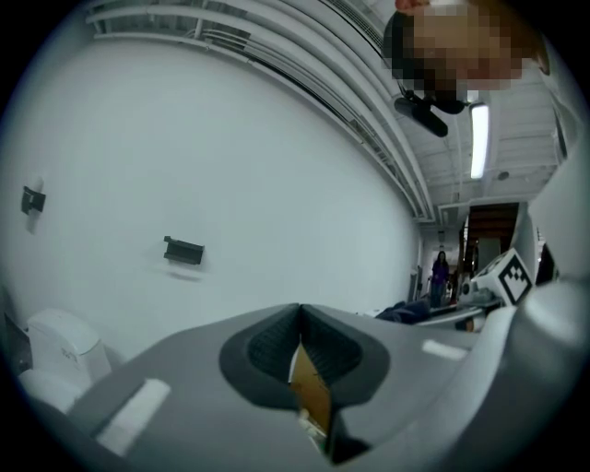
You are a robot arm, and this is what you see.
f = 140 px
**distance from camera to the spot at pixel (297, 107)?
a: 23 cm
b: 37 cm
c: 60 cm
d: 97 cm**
d

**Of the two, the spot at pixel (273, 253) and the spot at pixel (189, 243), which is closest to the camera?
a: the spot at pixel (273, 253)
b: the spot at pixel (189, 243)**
b

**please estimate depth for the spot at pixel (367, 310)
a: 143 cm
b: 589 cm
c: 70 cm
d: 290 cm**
a

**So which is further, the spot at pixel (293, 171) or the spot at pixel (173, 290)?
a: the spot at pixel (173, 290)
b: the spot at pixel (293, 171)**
b

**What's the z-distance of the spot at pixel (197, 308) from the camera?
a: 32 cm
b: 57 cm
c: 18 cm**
b

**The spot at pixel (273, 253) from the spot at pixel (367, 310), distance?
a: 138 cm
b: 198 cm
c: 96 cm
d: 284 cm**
a

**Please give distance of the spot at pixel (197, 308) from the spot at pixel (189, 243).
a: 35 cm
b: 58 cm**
a

